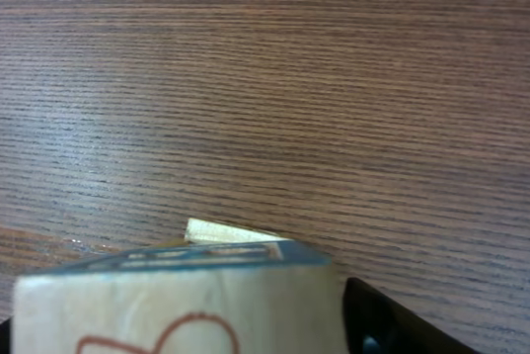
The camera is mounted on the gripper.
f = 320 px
Fingertips to the tower at (172, 305): how far? (Unit: centimetres) Round it. Spell it out.
four centimetres
